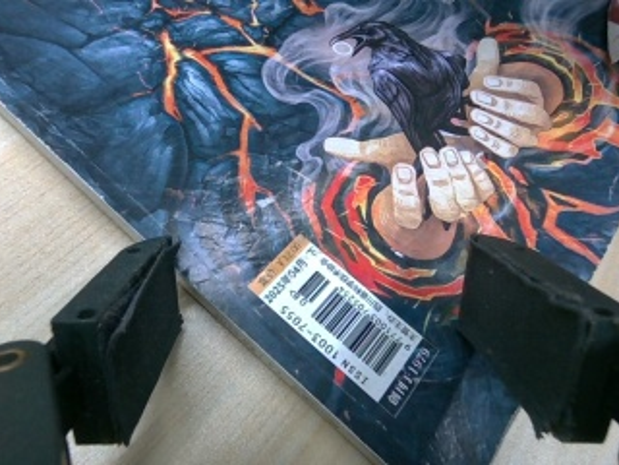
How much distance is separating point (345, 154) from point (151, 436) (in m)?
0.09

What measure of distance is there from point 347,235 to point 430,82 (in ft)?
0.23

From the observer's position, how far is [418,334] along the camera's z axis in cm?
9.6

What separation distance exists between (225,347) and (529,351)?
0.213 ft

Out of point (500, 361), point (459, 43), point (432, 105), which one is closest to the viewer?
point (500, 361)

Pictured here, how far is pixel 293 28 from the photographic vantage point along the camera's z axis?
14.4 centimetres

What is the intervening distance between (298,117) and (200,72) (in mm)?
33

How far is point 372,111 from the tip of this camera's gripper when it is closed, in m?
0.05

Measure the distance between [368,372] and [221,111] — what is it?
0.08m

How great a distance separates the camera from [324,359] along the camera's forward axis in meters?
0.09

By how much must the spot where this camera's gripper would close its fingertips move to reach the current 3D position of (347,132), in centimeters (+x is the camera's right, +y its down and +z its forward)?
(0.7, -3.6, 0.8)

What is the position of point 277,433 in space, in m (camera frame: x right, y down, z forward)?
(-0.007, 0.046, 0.096)

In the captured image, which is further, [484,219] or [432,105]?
[432,105]

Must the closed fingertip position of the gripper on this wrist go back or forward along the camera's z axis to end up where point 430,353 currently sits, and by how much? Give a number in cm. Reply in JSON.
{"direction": "back", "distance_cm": 2.0}

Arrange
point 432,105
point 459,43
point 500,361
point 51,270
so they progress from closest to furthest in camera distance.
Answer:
point 500,361, point 51,270, point 432,105, point 459,43

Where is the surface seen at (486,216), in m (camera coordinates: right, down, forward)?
(0.047, -0.004, 0.115)

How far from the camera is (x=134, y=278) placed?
72mm

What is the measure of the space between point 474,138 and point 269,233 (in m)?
0.07

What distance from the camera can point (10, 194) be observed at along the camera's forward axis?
112 mm

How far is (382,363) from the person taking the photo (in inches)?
3.60

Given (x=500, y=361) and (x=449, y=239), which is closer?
(x=500, y=361)

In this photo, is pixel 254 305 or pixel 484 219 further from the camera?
pixel 484 219

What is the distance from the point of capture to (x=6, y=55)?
11.2cm

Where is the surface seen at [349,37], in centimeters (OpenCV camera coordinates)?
(1.4, -6.8, 14.7)

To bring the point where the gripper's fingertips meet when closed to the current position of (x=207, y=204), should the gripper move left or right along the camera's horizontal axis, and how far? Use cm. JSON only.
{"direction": "left", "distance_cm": 2.8}

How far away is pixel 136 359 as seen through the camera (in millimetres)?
68

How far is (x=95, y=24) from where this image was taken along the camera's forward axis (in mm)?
127
